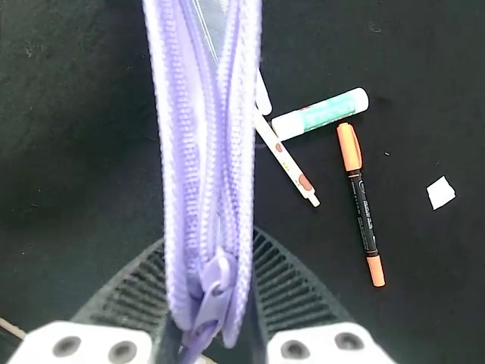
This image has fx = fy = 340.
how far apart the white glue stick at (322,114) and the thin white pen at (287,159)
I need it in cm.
approximately 4.6 centimetres
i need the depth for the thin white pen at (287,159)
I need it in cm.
approximately 28.4 centimetres
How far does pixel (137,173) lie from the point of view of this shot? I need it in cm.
approximately 27.5 centimetres
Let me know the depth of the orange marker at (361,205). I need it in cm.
approximately 28.9 centimetres
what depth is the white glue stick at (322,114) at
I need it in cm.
approximately 27.9 centimetres
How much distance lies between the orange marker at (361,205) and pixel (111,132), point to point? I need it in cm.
approximately 21.3 centimetres
